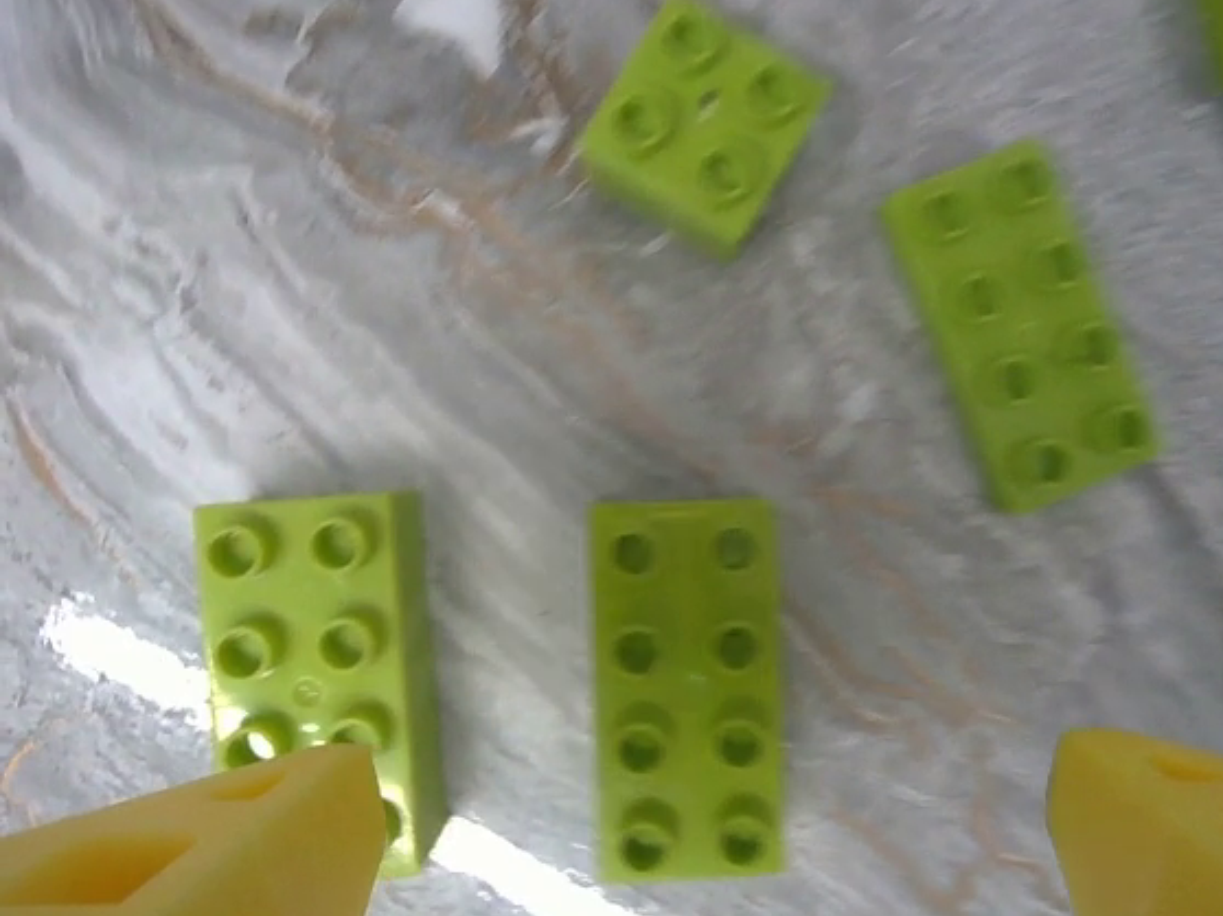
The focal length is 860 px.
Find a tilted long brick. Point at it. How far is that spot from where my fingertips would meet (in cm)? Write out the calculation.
Where the fingertips would meet: at (713, 776), depth ≈ 9.3 cm
Tilted long brick: at (1022, 321), depth ≈ 15.4 cm
Ahead = object depth − fingertip depth = 15.4 − 9.3 = 6.1 cm
Right of the fingertips ≈ 5.6 cm
Down from the fingertips ≈ -5.9 cm
Distance = √(ahead² + right² + down²) = √(6.1² + 5.6² + (-5.9)²) = 10.2 cm
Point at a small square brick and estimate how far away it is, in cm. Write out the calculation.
Location: (702, 123)
Edge pixels: (619, 78), (782, 172)
Size in the image = √((782 − 619)² + (172 − 78)²) = 188 px
Real size ≈ 3.1 cm
Distance = focal length × real size / size in the image = 860 × 3.1 / 188 = 14.2 cm
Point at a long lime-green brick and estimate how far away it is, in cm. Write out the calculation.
Location: (687, 684)
Edge pixels: (681, 502), (695, 876)
Size in the image = √((695 − 681)² + (876 − 502)²) = 374 px
Real size ≈ 6.2 cm
Distance = focal length × real size / size in the image = 860 × 6.2 / 374 = 14.3 cm
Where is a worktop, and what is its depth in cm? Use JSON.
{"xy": [261, 255], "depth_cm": 15.7}
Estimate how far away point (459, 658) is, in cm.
15.9
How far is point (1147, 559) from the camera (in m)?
0.167
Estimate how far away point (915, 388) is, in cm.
16.4
